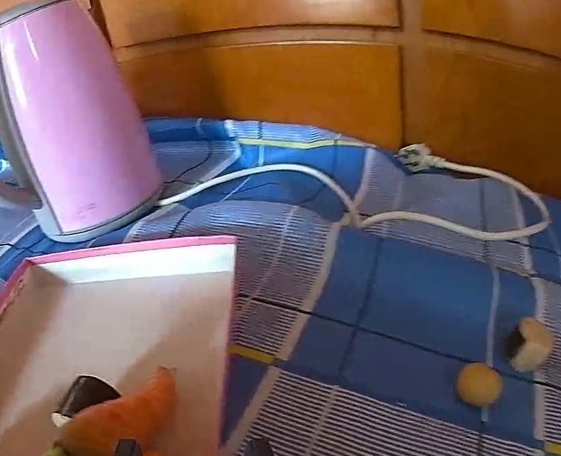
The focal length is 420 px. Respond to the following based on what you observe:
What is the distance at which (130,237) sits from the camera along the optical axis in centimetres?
36.3

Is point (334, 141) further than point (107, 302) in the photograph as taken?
Yes

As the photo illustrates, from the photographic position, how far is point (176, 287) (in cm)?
30.7

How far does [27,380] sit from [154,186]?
0.242 metres

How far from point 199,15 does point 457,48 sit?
0.293m

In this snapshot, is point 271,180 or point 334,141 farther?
point 334,141

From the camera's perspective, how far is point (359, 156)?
18.23 inches

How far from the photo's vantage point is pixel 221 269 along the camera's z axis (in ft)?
1.030

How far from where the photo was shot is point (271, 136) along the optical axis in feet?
1.659

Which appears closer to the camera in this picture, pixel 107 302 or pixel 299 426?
pixel 299 426

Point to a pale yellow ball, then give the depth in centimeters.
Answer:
(478, 384), 21.5 centimeters

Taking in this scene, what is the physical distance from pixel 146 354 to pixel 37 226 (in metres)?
0.285

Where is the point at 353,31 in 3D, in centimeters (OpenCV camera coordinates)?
(8.9, -22.2, 43.5)

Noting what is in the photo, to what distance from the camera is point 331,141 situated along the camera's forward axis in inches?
19.14

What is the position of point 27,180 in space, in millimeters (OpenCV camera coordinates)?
(-233, -57, 349)

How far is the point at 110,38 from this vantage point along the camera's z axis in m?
0.516

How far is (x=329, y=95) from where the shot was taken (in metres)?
0.481

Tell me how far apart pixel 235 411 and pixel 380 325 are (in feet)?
0.384
